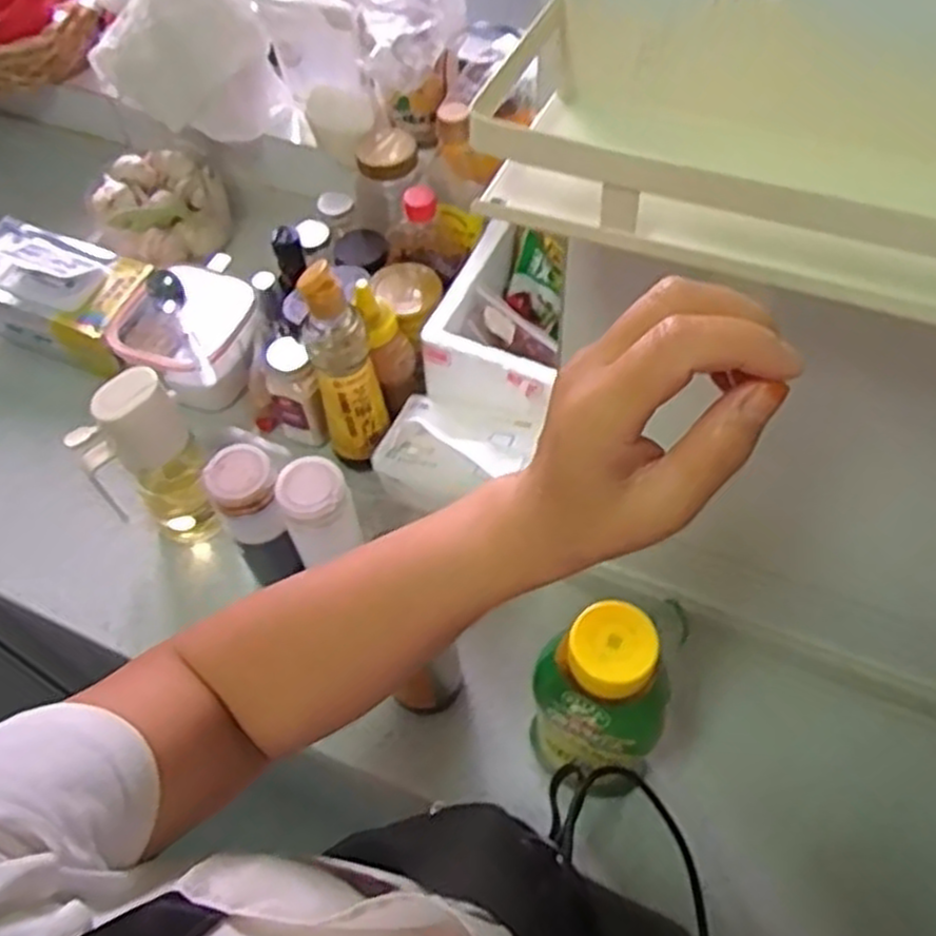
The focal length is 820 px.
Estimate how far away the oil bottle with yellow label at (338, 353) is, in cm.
74.9
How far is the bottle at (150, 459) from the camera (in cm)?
75.4
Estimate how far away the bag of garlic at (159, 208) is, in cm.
103.1
